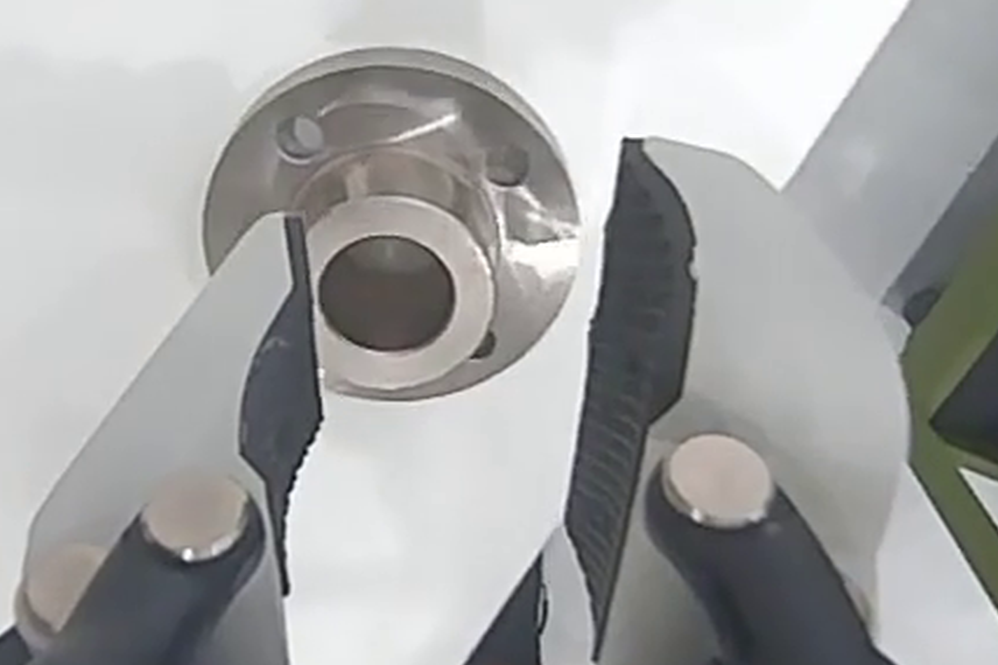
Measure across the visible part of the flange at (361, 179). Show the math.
True size ≈ 5.4 cm
Edge pixels: (270, 88), (530, 349)
Apparent size = √((530 - 270)² + (349 - 88)²) = 368 px
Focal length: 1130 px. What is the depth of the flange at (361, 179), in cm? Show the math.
Distance from the camera = focal length · true size / apparent size = 1130 · 5.4 / 368 = 16.6 cm
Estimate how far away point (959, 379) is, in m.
0.727
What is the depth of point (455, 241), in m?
0.147
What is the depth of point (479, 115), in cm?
15.4
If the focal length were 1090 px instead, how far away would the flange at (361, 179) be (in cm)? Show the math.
Distance from the camera = focal length · true size / apparent size = 1090 · 5.4 / 368 = 16.0 cm
